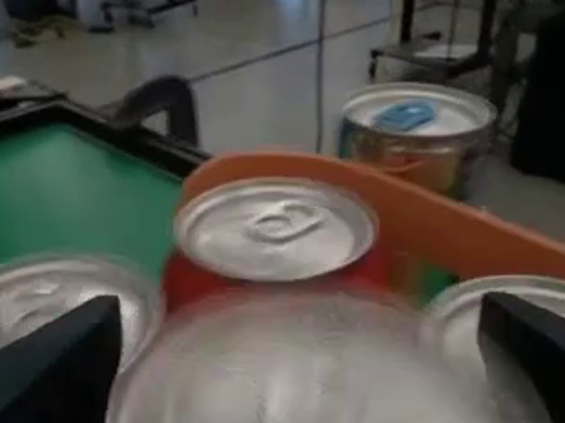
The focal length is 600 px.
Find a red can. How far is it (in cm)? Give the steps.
Pixel: (268, 230)
Edges: (175, 249), (376, 228)
Span in the image = sqrt((376 - 175)^2 + (249 - 228)^2) = 202 px
True span ≈ 5.4 cm
Depth = focal length * true span / span in the image = 600 * 5.4 / 202 = 16.0 cm
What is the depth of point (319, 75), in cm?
339.9
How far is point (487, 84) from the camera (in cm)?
279.7
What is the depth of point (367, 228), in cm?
16.1
